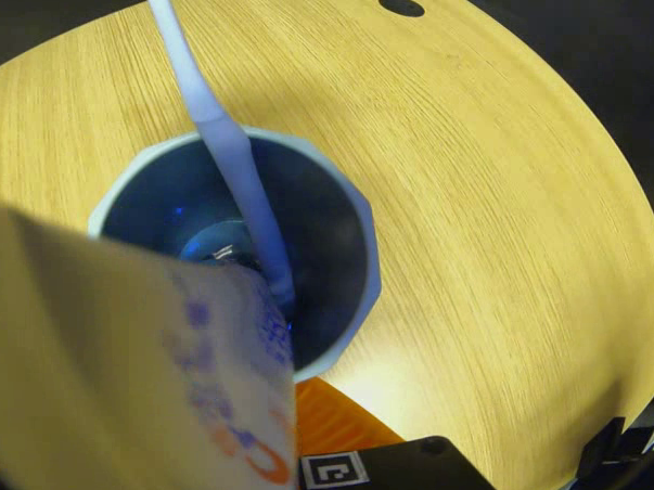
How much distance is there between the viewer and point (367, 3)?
0.372 meters

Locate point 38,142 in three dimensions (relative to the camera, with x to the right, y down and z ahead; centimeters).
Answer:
(-28.9, -12.1, 25.0)

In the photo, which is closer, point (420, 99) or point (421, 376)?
point (421, 376)

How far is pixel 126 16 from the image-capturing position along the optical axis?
31.8 centimetres

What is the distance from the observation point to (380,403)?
236mm

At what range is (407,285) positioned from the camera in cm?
26.4

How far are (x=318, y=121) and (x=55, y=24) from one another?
0.466 m

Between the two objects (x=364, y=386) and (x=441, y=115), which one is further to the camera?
(x=441, y=115)

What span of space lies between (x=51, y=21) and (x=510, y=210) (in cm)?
67.1

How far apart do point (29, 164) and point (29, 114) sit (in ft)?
0.296

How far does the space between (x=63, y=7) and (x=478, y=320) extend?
26.92 inches

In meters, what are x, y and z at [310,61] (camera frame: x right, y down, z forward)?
(-0.005, -0.220, 0.323)

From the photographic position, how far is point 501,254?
28.3cm

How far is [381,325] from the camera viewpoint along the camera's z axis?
252 mm

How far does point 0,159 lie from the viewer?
0.239m

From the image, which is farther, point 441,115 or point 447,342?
point 441,115

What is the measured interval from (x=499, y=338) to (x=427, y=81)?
0.295 meters

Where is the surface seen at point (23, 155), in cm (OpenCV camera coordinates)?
(-30.5, -10.5, 24.4)

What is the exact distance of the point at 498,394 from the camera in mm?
256

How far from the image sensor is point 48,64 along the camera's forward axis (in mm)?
283

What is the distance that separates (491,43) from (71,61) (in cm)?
57.4
